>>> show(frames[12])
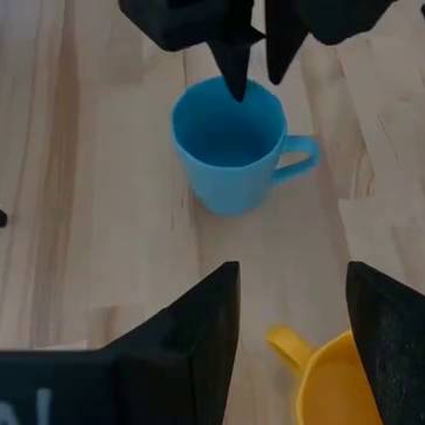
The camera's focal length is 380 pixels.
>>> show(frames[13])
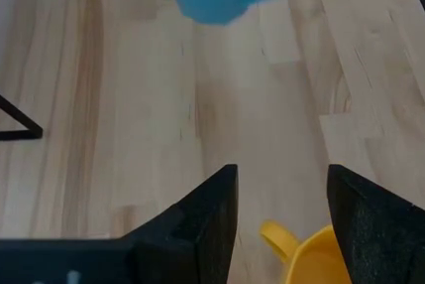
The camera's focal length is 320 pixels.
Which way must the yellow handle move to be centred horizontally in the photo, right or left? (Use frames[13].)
left
